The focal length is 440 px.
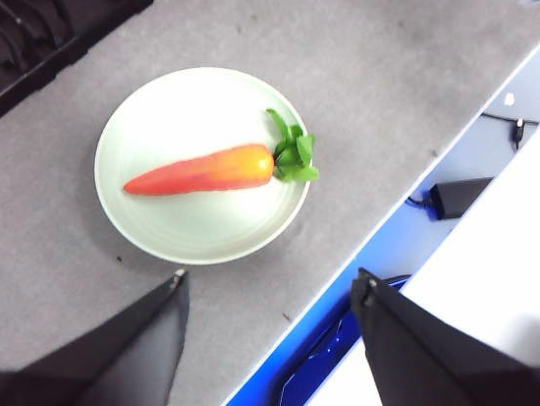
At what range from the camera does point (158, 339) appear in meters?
0.103

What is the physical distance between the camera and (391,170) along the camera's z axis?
1.444ft

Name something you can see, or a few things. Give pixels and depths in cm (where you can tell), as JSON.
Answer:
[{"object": "rack", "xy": [20, 46], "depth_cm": 46.7}, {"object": "black power adapter", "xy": [457, 195]}, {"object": "plate", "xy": [188, 224], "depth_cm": 41.7}, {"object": "carrot", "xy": [201, 170], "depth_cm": 40.4}]

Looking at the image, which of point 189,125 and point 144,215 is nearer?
point 144,215

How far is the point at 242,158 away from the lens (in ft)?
1.324

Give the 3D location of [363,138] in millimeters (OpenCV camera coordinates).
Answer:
(96, -66, 453)

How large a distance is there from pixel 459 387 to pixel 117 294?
36.7 centimetres

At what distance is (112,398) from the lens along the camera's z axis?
8.3 cm

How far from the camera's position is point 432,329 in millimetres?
93

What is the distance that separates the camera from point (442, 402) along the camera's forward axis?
0.265 feet

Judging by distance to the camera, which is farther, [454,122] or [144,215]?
[454,122]

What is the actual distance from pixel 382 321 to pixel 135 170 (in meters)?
0.361

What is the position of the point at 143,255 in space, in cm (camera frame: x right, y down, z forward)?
(-11.5, 4.8, 41.0)

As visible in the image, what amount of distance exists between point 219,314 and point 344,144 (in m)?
0.206

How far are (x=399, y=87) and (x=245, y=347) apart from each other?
30.5cm

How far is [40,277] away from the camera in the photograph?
40.3cm

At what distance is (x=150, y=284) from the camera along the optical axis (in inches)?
15.80
